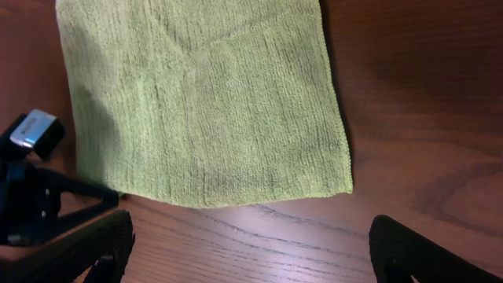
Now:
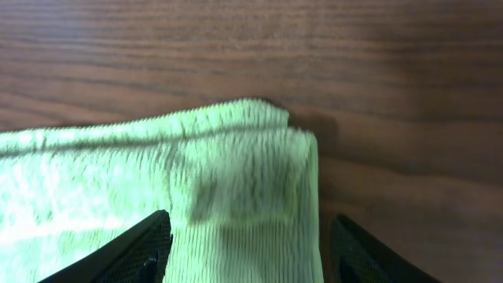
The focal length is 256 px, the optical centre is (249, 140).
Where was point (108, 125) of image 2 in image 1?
out of view
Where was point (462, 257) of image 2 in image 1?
out of view
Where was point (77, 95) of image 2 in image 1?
out of view
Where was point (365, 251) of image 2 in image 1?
on the gripper
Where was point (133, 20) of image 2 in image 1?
out of view
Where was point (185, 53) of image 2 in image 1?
out of view
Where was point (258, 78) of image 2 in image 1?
out of view
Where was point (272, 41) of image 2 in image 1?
out of view
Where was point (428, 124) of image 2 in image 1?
out of view
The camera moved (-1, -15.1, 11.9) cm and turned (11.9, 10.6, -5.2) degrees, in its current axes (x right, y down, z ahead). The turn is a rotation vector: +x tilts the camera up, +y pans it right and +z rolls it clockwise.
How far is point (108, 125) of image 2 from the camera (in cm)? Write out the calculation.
Same point in image 1: out of view, so can't triangulate
Depth ≈ 15.3 cm
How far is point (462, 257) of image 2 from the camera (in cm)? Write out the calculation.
Same point in image 1: out of view, so can't triangulate
Depth ≈ 10.7 cm
